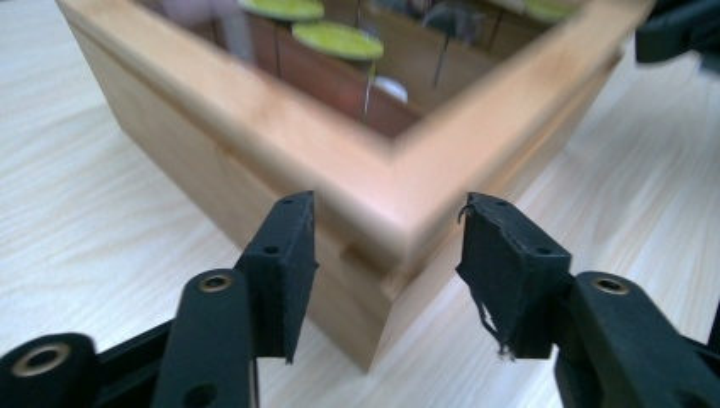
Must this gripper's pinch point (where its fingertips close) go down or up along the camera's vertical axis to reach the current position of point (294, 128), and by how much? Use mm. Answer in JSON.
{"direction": "up", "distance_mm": 29}

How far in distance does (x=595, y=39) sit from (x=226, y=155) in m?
0.177

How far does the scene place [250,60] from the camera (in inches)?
9.28

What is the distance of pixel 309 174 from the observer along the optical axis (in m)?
0.095

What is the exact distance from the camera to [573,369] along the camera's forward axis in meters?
0.068

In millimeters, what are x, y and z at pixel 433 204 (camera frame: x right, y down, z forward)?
(18, 0, 90)

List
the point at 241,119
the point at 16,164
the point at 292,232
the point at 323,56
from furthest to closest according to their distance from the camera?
1. the point at 16,164
2. the point at 323,56
3. the point at 241,119
4. the point at 292,232

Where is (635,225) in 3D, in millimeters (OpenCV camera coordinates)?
(174, 13, 231)

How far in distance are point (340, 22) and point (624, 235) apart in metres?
0.225

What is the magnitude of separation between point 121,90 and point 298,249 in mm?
177

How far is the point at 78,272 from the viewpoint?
18.1 centimetres

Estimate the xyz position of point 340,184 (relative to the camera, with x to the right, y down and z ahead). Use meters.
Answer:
(-0.005, -0.005, 0.092)

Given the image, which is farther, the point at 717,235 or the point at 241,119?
the point at 717,235

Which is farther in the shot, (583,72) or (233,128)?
(583,72)

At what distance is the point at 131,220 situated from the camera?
204 millimetres

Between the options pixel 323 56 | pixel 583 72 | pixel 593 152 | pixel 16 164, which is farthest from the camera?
pixel 593 152

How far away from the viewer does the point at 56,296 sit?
0.173 meters

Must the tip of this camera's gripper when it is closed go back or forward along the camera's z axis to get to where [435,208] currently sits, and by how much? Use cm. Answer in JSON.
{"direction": "back", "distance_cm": 2.4}

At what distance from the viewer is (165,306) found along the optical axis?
0.572 ft

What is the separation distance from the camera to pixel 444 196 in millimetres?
91

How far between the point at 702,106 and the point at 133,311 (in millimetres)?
464

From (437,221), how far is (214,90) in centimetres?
8.3

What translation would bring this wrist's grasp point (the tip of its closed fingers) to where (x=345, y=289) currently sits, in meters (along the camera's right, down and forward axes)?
(-0.015, 0.022, 0.015)

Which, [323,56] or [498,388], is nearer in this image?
[498,388]

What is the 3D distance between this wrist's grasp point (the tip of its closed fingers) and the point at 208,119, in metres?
0.073

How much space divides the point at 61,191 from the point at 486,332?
248 mm

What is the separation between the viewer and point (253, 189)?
134 millimetres
